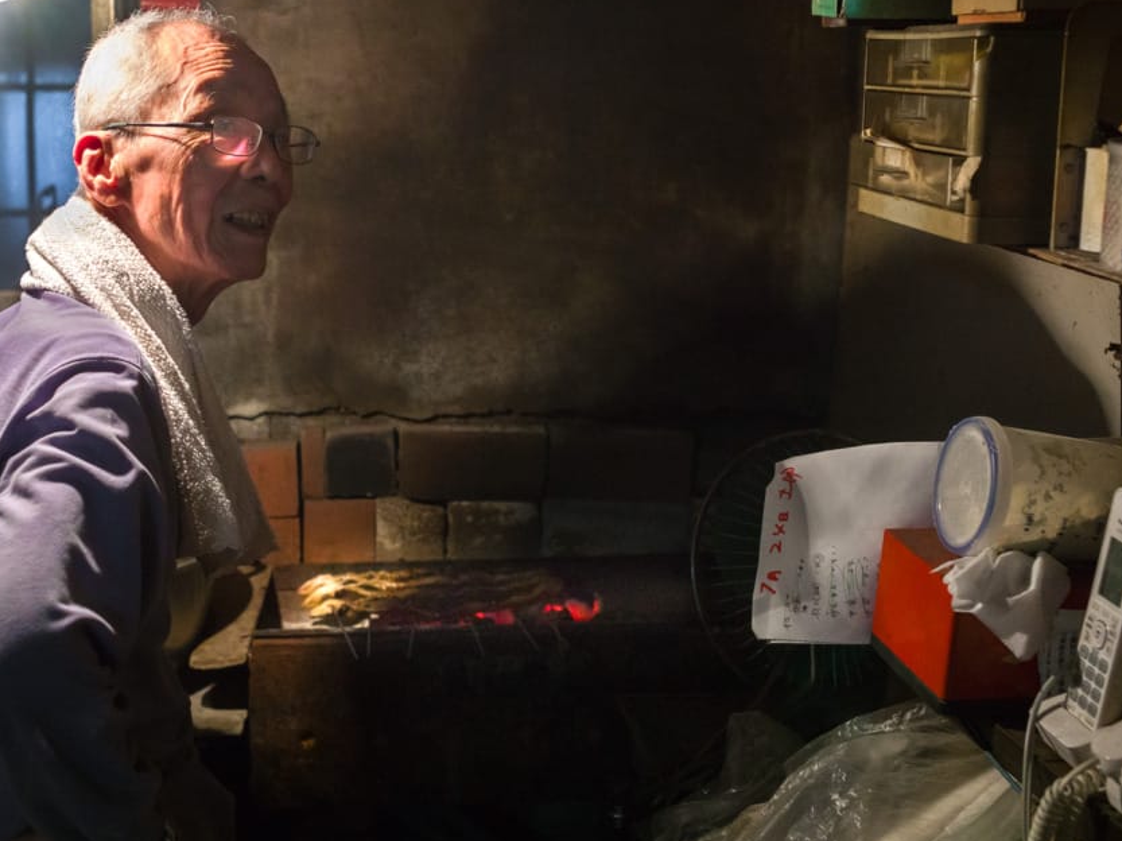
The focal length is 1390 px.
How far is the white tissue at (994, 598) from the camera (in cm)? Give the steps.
Endpoints: (934, 571), (1068, 571)
True span ≈ 17.7 cm
Span in pixels = 1068 - 934 = 134 px
Depth = focal length * true span / span in pixels = 1390 * 17.7 / 134 = 183.6 cm
